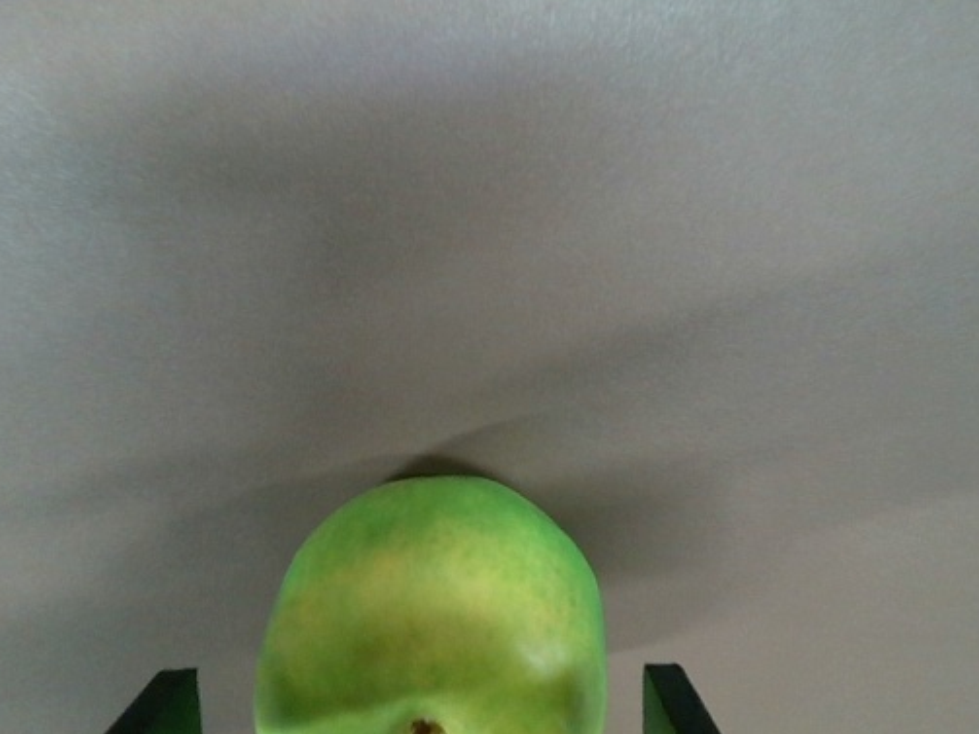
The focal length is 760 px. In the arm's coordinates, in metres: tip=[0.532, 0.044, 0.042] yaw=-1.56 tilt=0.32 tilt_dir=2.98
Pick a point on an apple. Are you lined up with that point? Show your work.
Apple: at (431, 684)
Where the gripper would land: (422, 680)
Gap right in the picture ~ 0.004 m
Gap up in the picture ~ 0.015 m
Picture right, in the arm's axes = (cos(yaw), sin(yaw)) = (cos(-1.56), sin(-1.56)) = (0.011, -1.000)
Picture up, in the arm's axes = (-sin(yaw), cos(yaw)) = (1.000, 0.011)
Move = gap right * picture right + gap up * picture up = 0.004 * (0.011, -1.000) + 0.015 * (1.000, 0.011) = (0.015, -0.004) m
Target = tip + move = (0.532, 0.044) + (0.015, -0.004) = (0.547, 0.040) m
Length of the move = sqrt(0.015**2 + (-0.004)**2) = 0.016 m
Lined up (within 0.02 m)? 0.016 < 0.02, so yes
